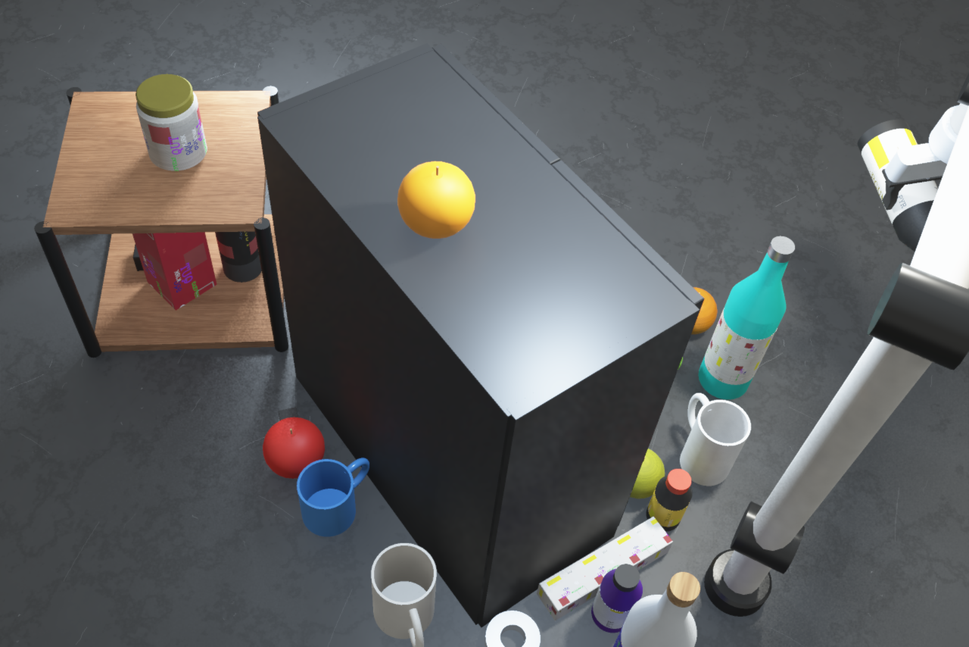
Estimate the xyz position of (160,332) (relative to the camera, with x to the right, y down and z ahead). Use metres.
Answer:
(-0.471, 0.014, 1.510)

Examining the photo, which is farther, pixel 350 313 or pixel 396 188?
pixel 350 313

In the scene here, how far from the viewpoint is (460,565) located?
48.40 inches

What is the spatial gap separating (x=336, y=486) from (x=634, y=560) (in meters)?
0.403

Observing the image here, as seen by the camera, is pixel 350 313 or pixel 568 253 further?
pixel 350 313

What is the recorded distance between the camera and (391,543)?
135.2 cm

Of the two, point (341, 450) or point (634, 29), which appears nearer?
point (341, 450)

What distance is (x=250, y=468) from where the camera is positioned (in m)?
1.404

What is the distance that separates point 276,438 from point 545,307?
1.740 ft

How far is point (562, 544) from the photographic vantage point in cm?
125.2

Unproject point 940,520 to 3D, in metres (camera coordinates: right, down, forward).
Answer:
(0.626, 0.270, 1.423)

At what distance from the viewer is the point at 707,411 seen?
1.397m

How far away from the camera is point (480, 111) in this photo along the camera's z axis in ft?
3.694

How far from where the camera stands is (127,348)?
4.918ft

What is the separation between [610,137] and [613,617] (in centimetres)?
90.1

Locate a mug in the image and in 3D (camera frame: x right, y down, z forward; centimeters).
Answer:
[403,584], at (-10.2, 33.1, 131.5)

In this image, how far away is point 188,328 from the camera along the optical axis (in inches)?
59.75

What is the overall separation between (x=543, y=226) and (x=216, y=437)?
63.7cm

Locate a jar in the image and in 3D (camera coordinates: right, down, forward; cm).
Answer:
[170, 122], at (-38.9, -24.9, 128.4)
